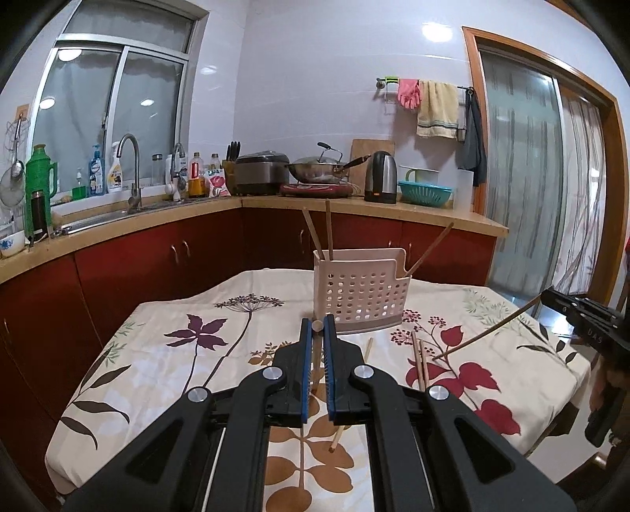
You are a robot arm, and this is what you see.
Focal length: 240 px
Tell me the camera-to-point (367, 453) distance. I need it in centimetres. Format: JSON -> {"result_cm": 21.0}
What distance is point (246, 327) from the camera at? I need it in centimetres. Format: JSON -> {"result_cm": 44.7}
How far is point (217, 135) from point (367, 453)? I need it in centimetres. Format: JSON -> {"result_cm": 188.4}
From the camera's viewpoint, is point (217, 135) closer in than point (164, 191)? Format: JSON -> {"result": false}
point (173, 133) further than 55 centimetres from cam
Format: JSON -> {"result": true}
